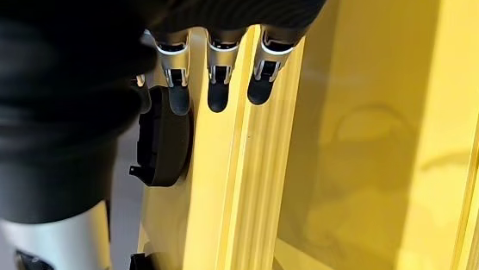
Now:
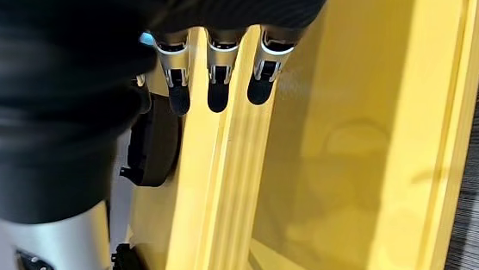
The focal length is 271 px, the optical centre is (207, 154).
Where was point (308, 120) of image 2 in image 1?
[326, 108]
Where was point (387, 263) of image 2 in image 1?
[418, 259]
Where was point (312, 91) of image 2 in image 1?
[329, 78]
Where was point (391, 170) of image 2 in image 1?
[421, 159]
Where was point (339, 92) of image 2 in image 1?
[360, 77]
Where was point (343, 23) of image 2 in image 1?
[362, 2]
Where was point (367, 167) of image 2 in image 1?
[393, 157]
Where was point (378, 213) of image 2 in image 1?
[407, 206]
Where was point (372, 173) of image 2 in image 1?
[399, 163]
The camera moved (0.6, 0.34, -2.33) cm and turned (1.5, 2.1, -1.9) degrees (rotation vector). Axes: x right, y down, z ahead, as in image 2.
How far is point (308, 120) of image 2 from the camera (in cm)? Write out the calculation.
Same point in image 1: (326, 108)
Lens distortion: small
With the camera's turn undone = (326, 108) rotated by (-1.5, -2.1, 1.9) degrees = (315, 120)
Disparity in x = 315 - 308 = 7 px, too small to triangulate
Estimated depth ≈ 60.0 cm
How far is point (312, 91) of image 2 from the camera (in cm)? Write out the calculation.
Same point in image 1: (329, 78)
Lens distortion: small
With the camera's turn undone = (329, 78) rotated by (-1.5, -2.1, 1.9) degrees = (319, 91)
Disparity in x = 319 - 312 = 7 px, too small to triangulate
Estimated depth ≈ 59.7 cm
